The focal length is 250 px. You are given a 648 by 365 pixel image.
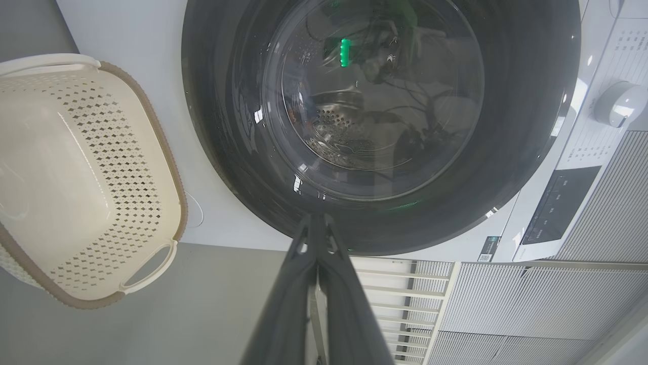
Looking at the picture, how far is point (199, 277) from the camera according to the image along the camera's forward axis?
25.81 inches

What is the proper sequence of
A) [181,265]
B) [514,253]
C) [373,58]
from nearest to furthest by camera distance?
[373,58]
[514,253]
[181,265]

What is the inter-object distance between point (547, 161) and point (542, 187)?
0.046 metres

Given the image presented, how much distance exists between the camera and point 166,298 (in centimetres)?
54.5

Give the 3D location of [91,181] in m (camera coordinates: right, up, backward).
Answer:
(-0.398, -0.009, -0.415)

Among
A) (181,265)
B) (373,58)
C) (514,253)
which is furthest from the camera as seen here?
(181,265)

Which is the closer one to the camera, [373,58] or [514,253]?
[373,58]

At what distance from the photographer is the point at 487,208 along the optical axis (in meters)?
0.344

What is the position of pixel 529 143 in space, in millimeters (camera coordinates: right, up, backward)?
(247, 39, -290)

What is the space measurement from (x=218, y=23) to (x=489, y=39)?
1.007 ft

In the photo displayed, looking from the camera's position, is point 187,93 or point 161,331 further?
point 161,331

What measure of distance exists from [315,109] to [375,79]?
95mm

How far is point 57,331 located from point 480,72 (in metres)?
0.677

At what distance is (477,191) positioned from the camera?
343mm

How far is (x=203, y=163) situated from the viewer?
0.433 m

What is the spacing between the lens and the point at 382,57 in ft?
1.051

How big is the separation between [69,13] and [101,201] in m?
0.298

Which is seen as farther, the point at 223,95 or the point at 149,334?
the point at 149,334

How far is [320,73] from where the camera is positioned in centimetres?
34.7

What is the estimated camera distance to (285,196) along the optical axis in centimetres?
39.1

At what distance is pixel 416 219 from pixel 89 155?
0.548 meters

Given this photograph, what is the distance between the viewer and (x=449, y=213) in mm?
365

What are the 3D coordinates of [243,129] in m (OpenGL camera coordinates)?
(-0.111, 0.065, -0.348)
